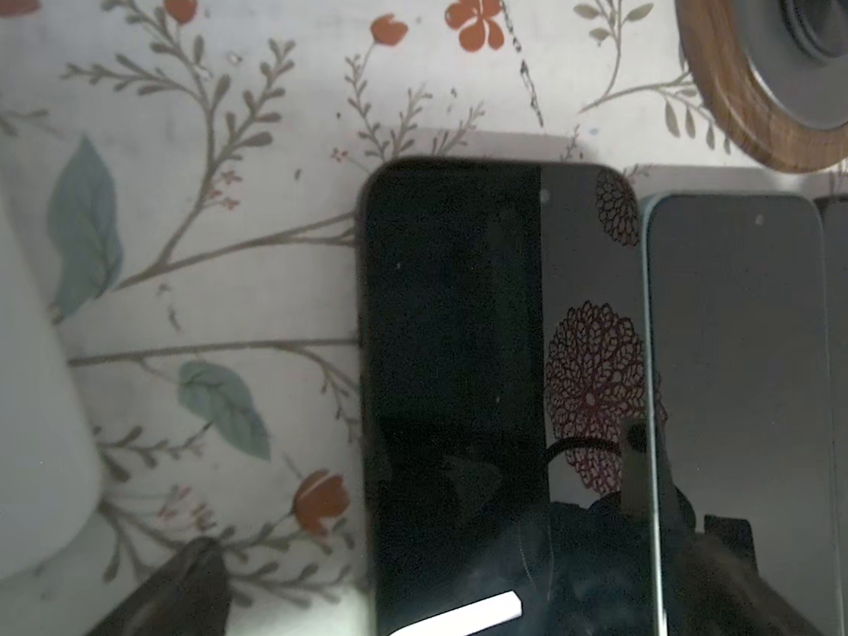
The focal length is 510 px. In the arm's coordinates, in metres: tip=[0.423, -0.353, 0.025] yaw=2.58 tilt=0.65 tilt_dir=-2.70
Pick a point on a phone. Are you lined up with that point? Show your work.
Phone: pixel (503, 357)
Where the gripper would land, going straight down: (427, 537)
Gap right in the image ≈ 0.017 m
Gap up in the image ≈ 0.035 m
Image right, in the arm's axes = (cos(yaw), sin(yaw)) = (cos(2.58), sin(2.58)) = (-0.846, 0.533)
Image up, in the arm's axes = (-sin(yaw), cos(yaw)) = (-0.533, -0.846)
Move = gap right × image right + gap up × image up = 0.017 × (-0.846, 0.533) + 0.035 × (-0.533, -0.846) = (-0.033, -0.021) m
New position = tip + move = (0.423, -0.353) + (-0.033, -0.021) = (0.390, -0.374) m
Distance to move = √((-0.033)² + (-0.021)²) = 0.039 m
Lined up (within 0.02 m)? 0.039 ≥ 0.02, so no
